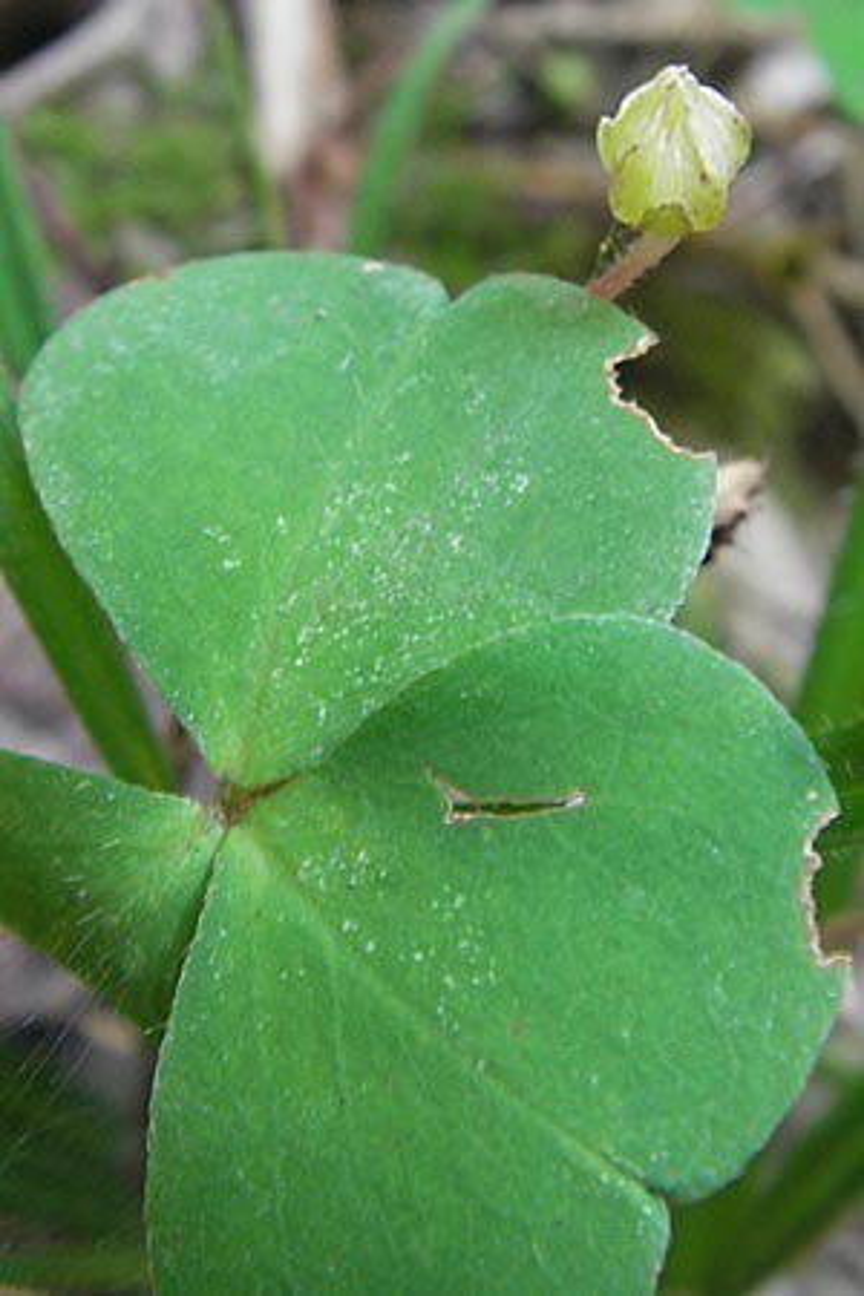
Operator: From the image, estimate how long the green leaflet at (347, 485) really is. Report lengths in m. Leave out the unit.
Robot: 0.023
